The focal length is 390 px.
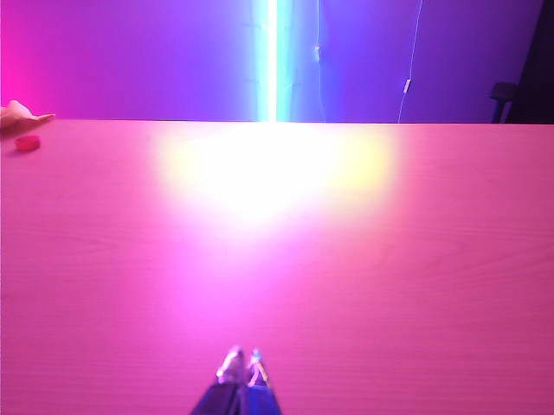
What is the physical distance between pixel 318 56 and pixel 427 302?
5.435 feet

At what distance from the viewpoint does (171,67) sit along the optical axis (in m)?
1.82

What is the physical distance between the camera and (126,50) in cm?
178.2

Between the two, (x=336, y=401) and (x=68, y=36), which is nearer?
(x=336, y=401)

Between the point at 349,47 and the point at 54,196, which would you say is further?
the point at 349,47

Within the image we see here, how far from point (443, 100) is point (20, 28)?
194.8cm

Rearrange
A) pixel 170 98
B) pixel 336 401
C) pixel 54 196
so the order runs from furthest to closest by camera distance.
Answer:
pixel 170 98 > pixel 54 196 > pixel 336 401

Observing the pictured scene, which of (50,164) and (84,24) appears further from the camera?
(84,24)

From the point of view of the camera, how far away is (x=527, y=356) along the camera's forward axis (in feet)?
0.90

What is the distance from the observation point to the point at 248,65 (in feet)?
5.94

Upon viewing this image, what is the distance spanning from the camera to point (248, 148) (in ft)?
1.97

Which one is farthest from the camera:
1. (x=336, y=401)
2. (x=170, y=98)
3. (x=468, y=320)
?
(x=170, y=98)

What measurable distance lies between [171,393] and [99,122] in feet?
1.95

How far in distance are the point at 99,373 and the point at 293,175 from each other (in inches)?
12.97

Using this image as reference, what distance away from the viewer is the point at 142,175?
51.6 centimetres

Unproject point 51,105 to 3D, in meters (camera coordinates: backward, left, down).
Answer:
(-1.926, 1.135, -0.502)

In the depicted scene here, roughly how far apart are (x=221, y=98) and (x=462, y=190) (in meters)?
1.58

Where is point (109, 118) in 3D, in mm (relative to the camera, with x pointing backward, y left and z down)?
(-1954, 865, -449)

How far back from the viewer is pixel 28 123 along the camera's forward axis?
2.218 feet

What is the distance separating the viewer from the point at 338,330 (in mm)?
293

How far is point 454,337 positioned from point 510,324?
4.9 cm

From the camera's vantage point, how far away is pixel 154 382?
254 millimetres

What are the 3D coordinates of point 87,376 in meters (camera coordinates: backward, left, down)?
(-0.258, 0.128, 0.110)
